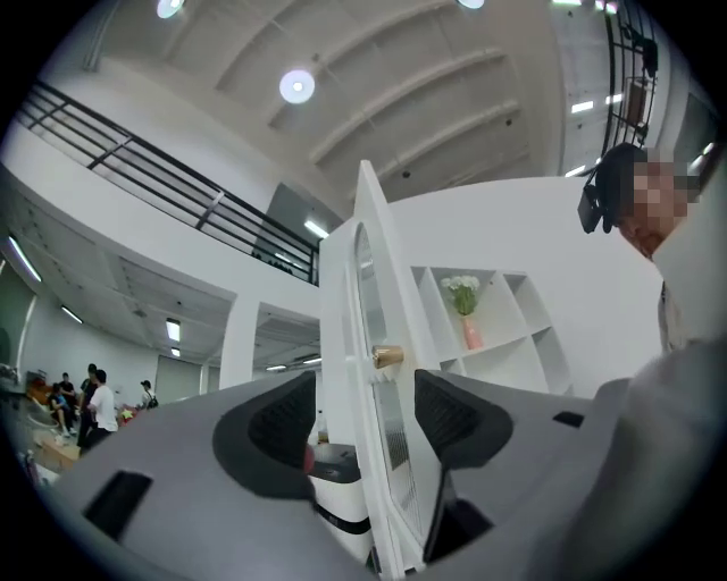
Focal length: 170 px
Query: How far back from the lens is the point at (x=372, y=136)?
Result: 3.323m
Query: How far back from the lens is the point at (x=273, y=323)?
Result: 2.027m
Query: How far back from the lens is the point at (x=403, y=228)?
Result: 1.667m
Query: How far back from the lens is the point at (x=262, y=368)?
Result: 4.518m
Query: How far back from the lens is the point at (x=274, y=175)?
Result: 2.653m
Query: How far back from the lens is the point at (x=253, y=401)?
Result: 0.049m
